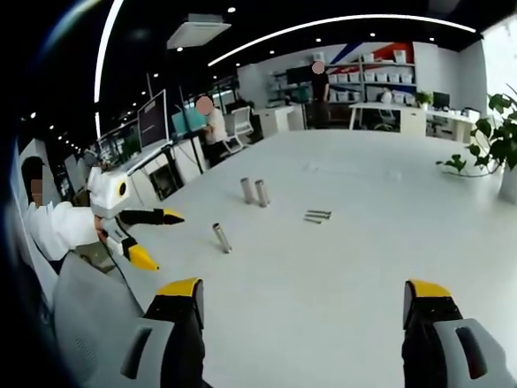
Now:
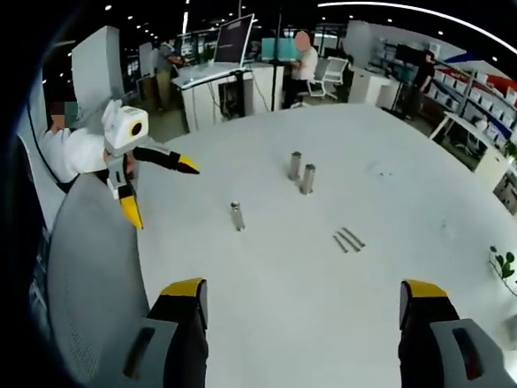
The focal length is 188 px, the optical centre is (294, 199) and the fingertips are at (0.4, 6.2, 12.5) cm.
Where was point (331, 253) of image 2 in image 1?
[307, 229]
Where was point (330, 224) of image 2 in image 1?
[297, 213]
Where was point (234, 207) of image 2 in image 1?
[216, 227]
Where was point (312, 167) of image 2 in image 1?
[260, 181]
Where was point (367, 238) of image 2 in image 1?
[330, 208]
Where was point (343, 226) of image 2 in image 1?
[308, 210]
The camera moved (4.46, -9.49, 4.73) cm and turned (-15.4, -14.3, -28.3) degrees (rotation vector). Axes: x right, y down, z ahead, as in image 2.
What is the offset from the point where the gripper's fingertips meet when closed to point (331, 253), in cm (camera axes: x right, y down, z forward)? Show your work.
Same point in image 1: (307, 229)
Lens distortion: small
With the camera's turn undone = (307, 229) rotated by (15.4, 14.3, 28.3) degrees = (350, 195)
Shift in y = 195 − 253 = -58 px
Pixels from centre = 195 − 199 = -4 px
Depth = (focal length × move down − pixels from centre × move ahead) ÷ shift = (188 × (-9.49) − (-4) × 4.73) ÷ (-58) = (-1784.12 − (-18.92)) ÷ (-58) = -1765.2 ÷ (-58) = 30.4 cm
Right of the camera ≈ 6.1 cm
Down from the camera ≈ 9.0 cm
From the fingertips = (right, down, depth) − fingertips = (6.1, 9.0, 30.4) − (0.4, 6.2, 12.5) = (5.7, 2.8, 17.9) cm
Between the fingers? no
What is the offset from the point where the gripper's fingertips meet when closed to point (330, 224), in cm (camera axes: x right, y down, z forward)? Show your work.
Same point in image 1: (297, 213)
Lens distortion: small
With the camera's turn undone = (297, 213) rotated by (15.4, 14.3, 28.3) degrees = (349, 175)
Shift in y = 175 − 224 = -49 px
Pixels from centre = 175 − 199 = -24 px
Depth = (focal length × move down − pixels from centre × move ahead) ÷ shift = (188 × (-9.49) − (-24) × 4.73) ÷ (-49) = (-1784.12 − (-113.52)) ÷ (-49) = -1670.6 ÷ (-49) = 34.1 cm
Right of the camera = (x − centre x) × depth ÷ focal length = (330 − 294) × 34.1 ÷ 188 = 6.5 cm
Down from the camera = (y − centre y) × depth ÷ focal length = (224 − 199) × 34.1 ÷ 188 = 4.5 cm
From the fingertips = (right, down, depth) − fingertips = (6.5, 4.5, 34.1) − (0.4, 6.2, 12.5) = (6.1, -1.7, 21.6) cm
Between the fingers? no
